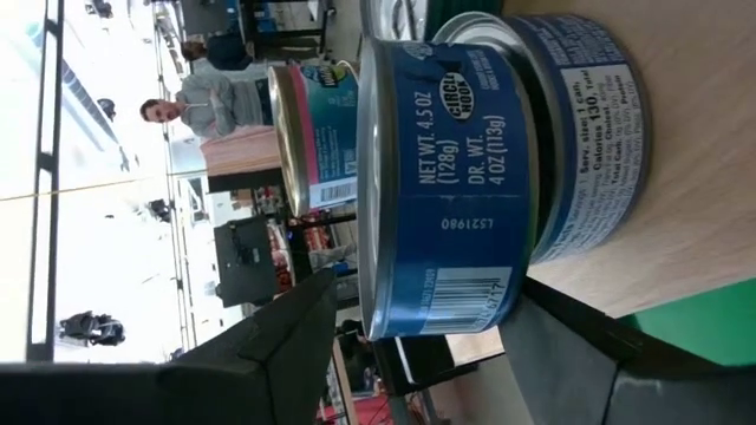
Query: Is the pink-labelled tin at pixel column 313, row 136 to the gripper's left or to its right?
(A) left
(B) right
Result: A
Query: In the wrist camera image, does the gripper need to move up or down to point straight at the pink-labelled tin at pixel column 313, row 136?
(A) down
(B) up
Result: B
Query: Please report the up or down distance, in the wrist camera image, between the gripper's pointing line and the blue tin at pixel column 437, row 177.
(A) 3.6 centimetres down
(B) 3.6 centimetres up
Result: B
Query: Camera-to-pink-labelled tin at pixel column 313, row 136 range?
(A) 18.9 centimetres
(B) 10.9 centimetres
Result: A
